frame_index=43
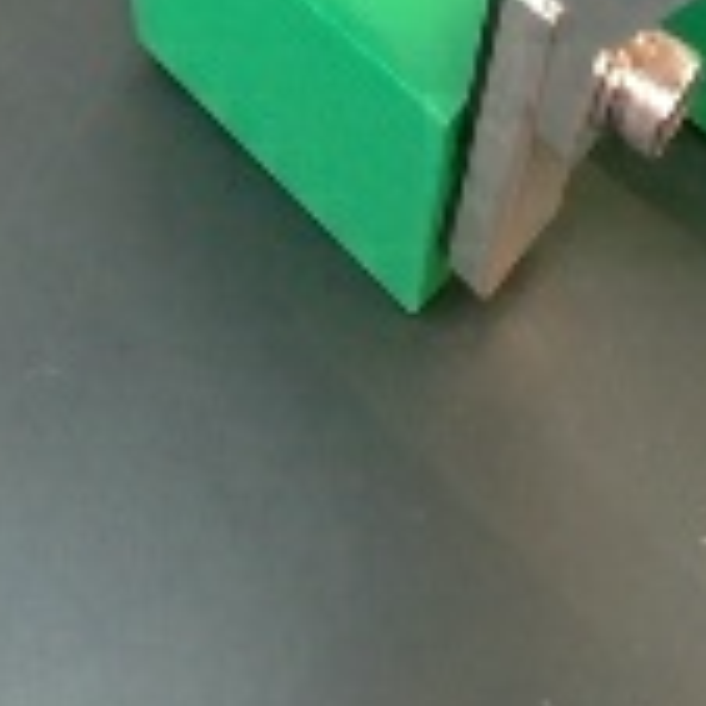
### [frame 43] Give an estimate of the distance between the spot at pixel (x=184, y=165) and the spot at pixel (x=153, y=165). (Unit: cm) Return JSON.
{"answer_cm": 0.5}

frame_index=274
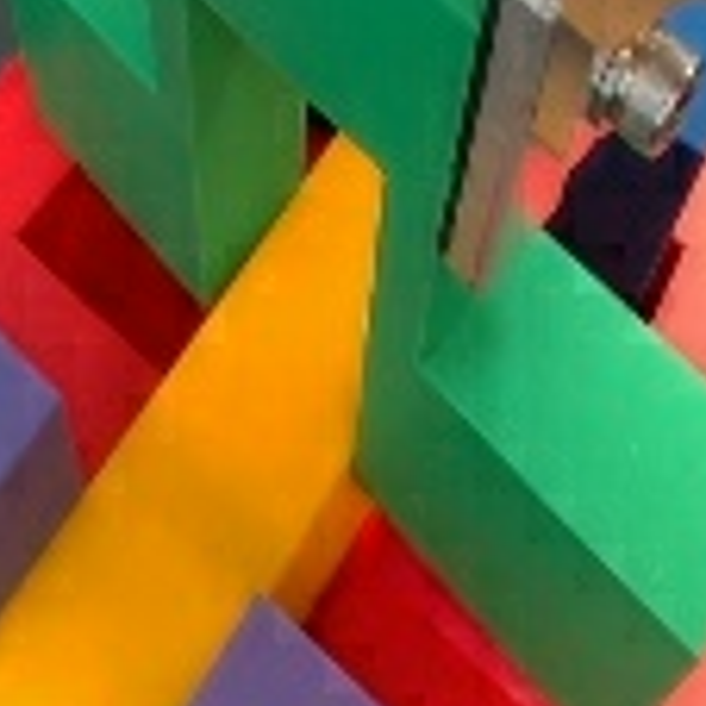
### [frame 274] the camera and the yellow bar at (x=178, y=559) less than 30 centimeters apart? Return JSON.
{"answer": true}

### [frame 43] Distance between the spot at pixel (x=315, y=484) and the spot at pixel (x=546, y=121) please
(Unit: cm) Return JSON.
{"answer_cm": 4.5}

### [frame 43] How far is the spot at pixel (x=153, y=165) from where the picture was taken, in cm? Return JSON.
{"answer_cm": 15.0}

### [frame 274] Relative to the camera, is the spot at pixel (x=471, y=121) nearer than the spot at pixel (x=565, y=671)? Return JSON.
{"answer": true}

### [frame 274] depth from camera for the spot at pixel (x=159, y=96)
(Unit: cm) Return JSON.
{"answer_cm": 17.7}

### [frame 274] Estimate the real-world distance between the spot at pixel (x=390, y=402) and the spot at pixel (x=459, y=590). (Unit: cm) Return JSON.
{"answer_cm": 3.5}

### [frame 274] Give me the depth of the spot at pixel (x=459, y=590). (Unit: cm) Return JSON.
{"answer_cm": 19.1}

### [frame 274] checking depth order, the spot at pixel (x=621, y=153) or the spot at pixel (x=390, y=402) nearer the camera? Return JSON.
{"answer": "spot at pixel (x=390, y=402)"}

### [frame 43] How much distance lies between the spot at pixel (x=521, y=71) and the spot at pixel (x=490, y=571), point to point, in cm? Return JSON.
{"answer_cm": 4.6}

